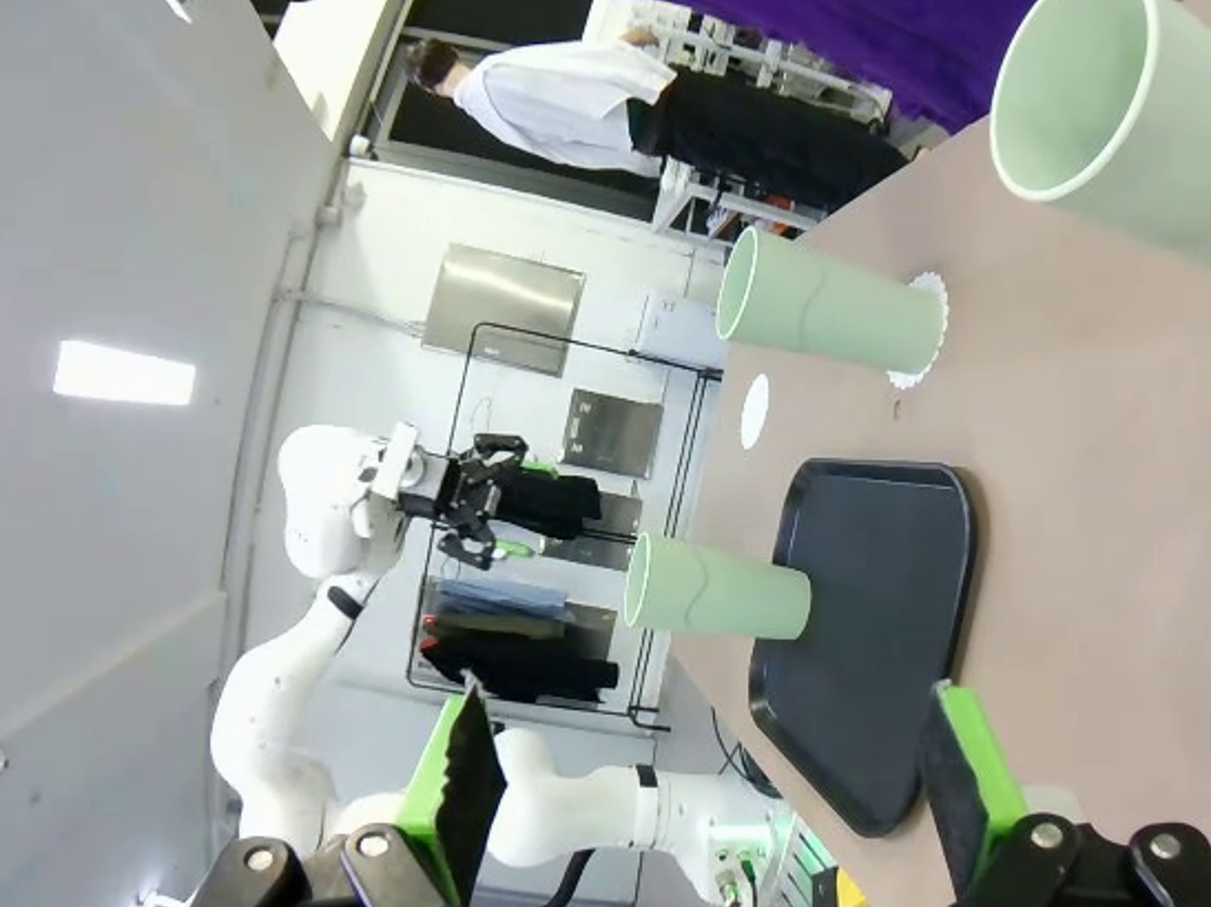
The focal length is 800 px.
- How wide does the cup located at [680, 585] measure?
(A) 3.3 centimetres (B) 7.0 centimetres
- (B) 7.0 centimetres
